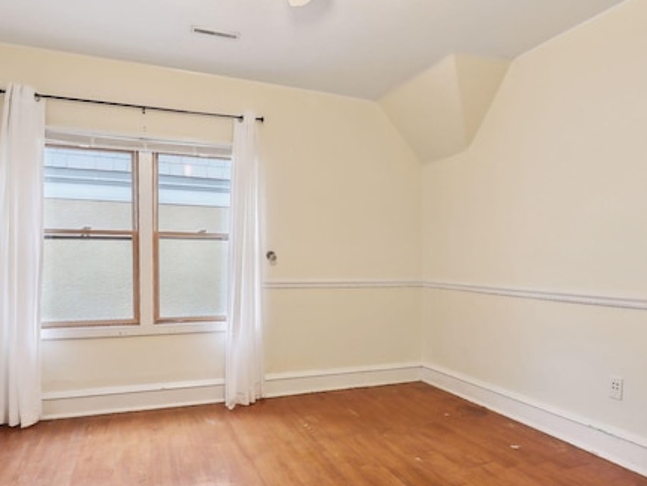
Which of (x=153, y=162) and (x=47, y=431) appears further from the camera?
(x=153, y=162)

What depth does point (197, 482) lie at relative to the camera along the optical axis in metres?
2.19

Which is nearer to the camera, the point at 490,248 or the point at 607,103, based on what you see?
the point at 607,103

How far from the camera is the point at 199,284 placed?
349 centimetres

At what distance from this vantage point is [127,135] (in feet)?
10.6

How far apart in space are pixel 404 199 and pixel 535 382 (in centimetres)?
186

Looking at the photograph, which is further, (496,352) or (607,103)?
(496,352)

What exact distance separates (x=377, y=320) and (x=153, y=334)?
6.04ft

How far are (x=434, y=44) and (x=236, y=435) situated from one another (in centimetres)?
276

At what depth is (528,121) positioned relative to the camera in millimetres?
3051

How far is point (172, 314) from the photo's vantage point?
3410 mm

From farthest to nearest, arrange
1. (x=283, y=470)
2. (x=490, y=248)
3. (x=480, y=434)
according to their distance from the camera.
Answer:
1. (x=490, y=248)
2. (x=480, y=434)
3. (x=283, y=470)

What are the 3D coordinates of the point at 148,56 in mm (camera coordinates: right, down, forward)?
(-1191, -1266, 3172)

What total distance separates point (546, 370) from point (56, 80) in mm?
3740

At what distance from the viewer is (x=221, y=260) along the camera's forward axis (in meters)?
3.57

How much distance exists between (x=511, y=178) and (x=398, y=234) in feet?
3.78

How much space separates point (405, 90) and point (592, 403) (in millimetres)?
2534

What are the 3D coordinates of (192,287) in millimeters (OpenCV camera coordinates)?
(-1007, 349, 3474)

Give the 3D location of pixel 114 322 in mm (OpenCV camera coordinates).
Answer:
(-1498, 572, 3239)

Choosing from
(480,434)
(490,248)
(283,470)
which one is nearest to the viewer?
(283,470)

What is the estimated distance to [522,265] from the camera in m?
3.08

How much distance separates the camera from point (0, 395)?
2838mm

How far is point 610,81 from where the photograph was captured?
8.29ft
